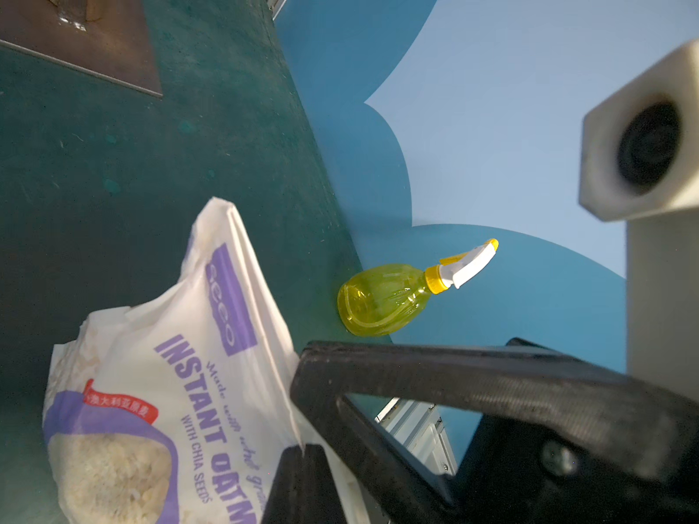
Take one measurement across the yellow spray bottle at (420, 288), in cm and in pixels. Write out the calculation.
True size ≈ 17.4 cm
Edges: (339, 312), (476, 273)
Apparent size = √((476 - 339)² + (312 - 273)²) = 142 px
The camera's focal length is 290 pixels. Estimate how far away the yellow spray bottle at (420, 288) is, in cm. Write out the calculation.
Depth = focal length × true size / apparent size = 290 × 17.4 / 142 = 35.5 cm
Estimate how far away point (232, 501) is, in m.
0.111
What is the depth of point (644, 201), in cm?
7.3
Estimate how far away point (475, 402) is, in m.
0.069
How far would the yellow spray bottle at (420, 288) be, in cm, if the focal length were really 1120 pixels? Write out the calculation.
Depth = focal length × true size / apparent size = 1120 × 17.4 / 142 = 137.2 cm
